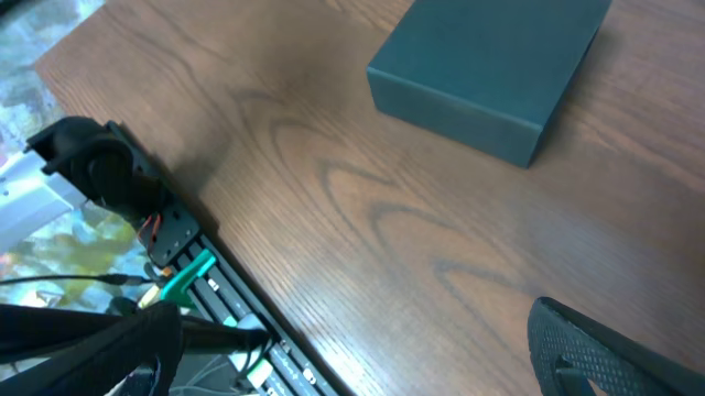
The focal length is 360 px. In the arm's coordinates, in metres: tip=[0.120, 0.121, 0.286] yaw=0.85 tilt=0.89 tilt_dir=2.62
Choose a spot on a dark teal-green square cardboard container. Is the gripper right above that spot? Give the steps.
Dark teal-green square cardboard container: pixel (476, 62)
Spot straight below the gripper: (422, 352)
Gap right in the picture ≈ 0.085 m
Gap up in the picture ≈ 0.278 m
Picture right, in the arm's axes = (cos(yaw), sin(yaw)) = (cos(0.85), sin(0.85)) = (0.660, 0.751)
Picture up, in the arm's axes = (-sin(yaw), cos(yaw)) = (-0.751, 0.660)
Move = gap right × picture right + gap up × picture up = 0.085 × (0.660, 0.751) + 0.278 × (-0.751, 0.660) = (-0.153, 0.247) m
Target = tip + move = (0.120, 0.121) + (-0.153, 0.247) = (-0.033, 0.368) m
Distance to move = √((-0.153)² + 0.247²) = 0.291 m
Lined up (within 0.02 m)? 0.291 ≥ 0.02, so no
